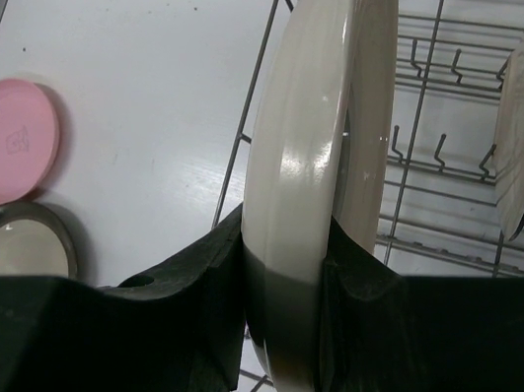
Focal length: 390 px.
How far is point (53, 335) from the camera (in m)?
0.034
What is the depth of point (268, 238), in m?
0.093
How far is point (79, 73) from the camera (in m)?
0.601
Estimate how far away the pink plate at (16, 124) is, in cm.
63.0
